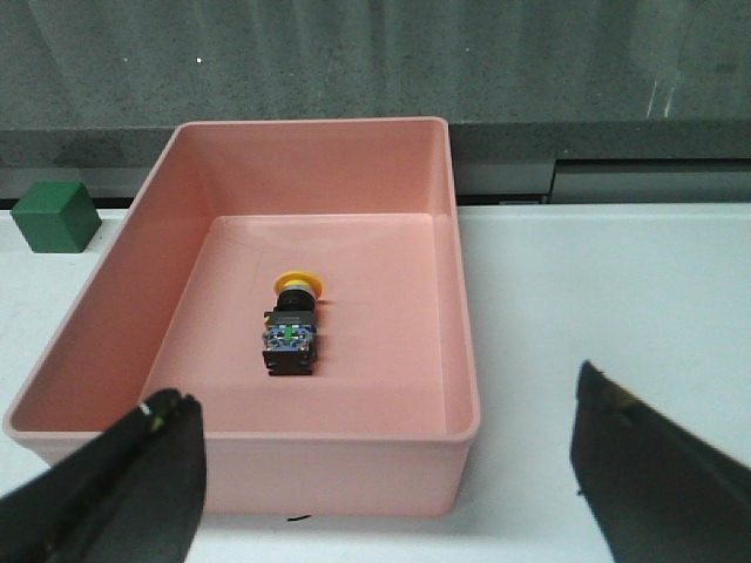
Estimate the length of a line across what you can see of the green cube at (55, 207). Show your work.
Actual size: about 6.6 cm
Opposite edges: (55, 182), (55, 252)
Size in pixels = 252 - 182 = 70 px
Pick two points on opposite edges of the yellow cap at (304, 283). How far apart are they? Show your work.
Actual size: about 3.8 cm
Opposite edges: (276, 280), (323, 286)
Size in pixels = sqrt((323 - 276)^2 + (286 - 280)^2) = 47 px
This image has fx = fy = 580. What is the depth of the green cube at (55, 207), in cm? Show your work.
Depth = focal length * actual size / size in pixels = 580 * 6.6 / 70 = 54.7 cm
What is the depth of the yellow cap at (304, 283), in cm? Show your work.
Depth = focal length * actual size / size in pixels = 580 * 3.8 / 47 = 46.9 cm
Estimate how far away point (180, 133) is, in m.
0.512
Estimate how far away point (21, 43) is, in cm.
70.6
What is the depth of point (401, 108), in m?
0.548
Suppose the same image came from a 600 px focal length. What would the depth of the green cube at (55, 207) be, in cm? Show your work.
Depth = focal length * actual size / size in pixels = 600 * 6.6 / 70 = 56.6 cm
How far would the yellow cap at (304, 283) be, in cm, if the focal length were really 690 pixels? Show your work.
Depth = focal length * actual size / size in pixels = 690 * 3.8 / 47 = 55.8 cm
